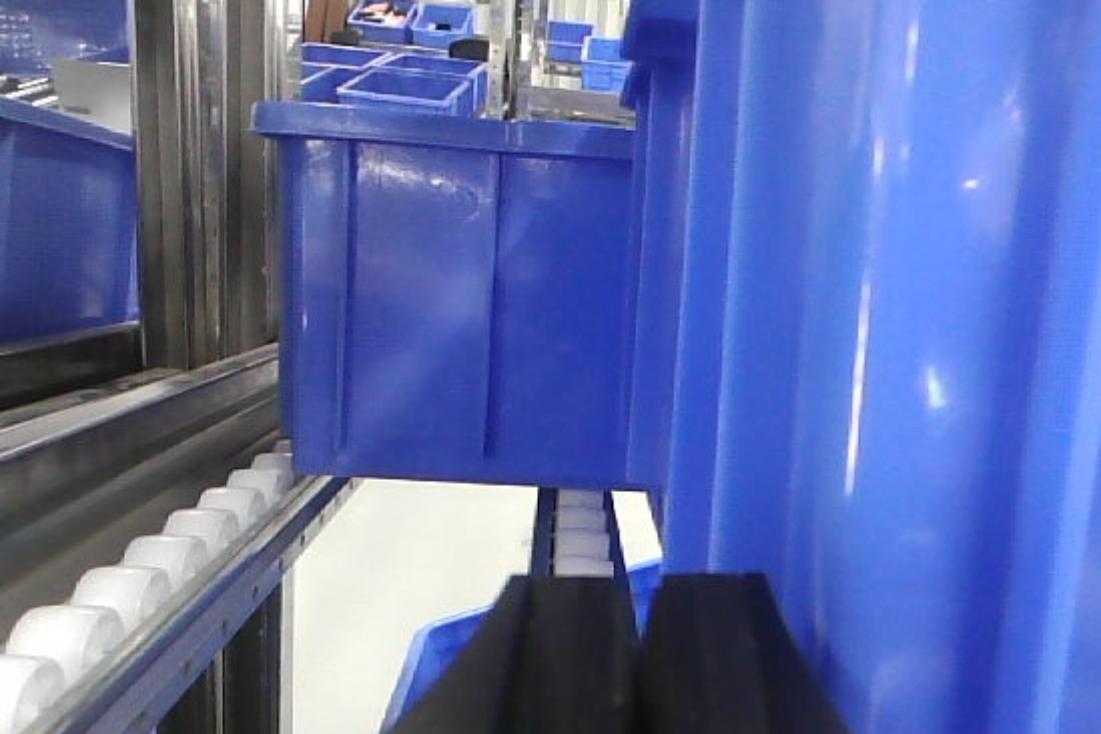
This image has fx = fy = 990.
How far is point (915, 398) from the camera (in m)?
0.115
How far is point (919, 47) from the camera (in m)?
0.109
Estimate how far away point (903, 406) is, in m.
0.116
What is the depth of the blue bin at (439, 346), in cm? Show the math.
True size ≈ 18.8 cm
Edges: (434, 477), (448, 118)
Size in the image = √((448 - 434)² + (477 - 118)²) = 359 px
Depth = focal length × true size / size in the image = 990 × 18.8 / 359 = 51.8 cm
